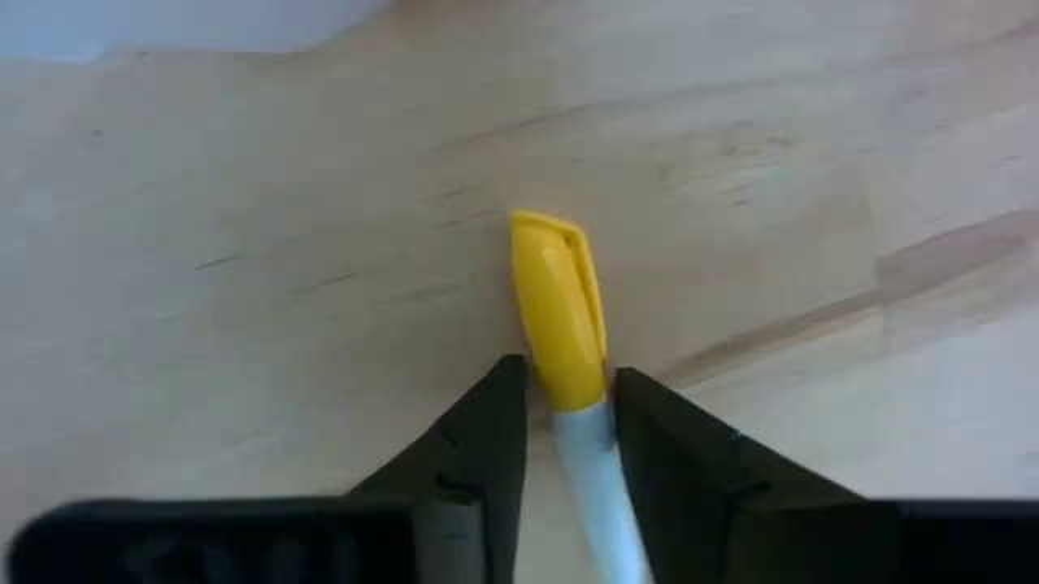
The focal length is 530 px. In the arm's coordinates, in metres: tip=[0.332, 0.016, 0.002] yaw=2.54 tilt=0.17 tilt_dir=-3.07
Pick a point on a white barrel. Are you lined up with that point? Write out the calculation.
White barrel: at (596, 471)
Spot straight below the gripper: (572, 388)
Offset right in the image ≈ 0.002 m
Offset up in the image ≈ -0.012 m
Image right, in the arm's axes = (cos(yaw), sin(yaw)) = (cos(2.54), sin(2.54)) = (-0.824, 0.566)
Image up, in the arm's axes = (-sin(yaw), cos(yaw)) = (-0.566, -0.824)
Move = offset right × image right + offset up × image up = 0.002 × (-0.824, 0.566) + (-0.012) × (-0.566, -0.824) = (0.005, 0.011) m
New position = tip + move = (0.332, 0.016) + (0.005, 0.011) = (0.337, 0.027) m
Length of the move = √(0.005² + 0.011²) = 0.012 m
Lined up (within 0.02 m)? 0.012 < 0.02, so yes
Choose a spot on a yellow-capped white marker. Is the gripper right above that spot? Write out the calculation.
Yellow-capped white marker: at (557, 309)
Spot straight below the gripper: (572, 388)
Offset right in the image ≈ -0.006 m
Offset up in the image ≈ 0.021 m
Image right, in the arm's axes = (cos(yaw), sin(yaw)) = (cos(2.54), sin(2.54)) = (-0.824, 0.566)
Image up, in the arm's axes = (-sin(yaw), cos(yaw)) = (-0.566, -0.824)
Move = offset right × image right + offset up × image up = -0.006 × (-0.824, 0.566) + 0.021 × (-0.566, -0.824) = (-0.007, -0.021) m
New position = tip + move = (0.332, 0.016) + (-0.007, -0.021) = (0.325, -0.005) m
Length of the move = √((-0.007)² + (-0.021)²) = 0.022 m
Lined up (within 0.02 m)? 0.022 ≥ 0.02, so no
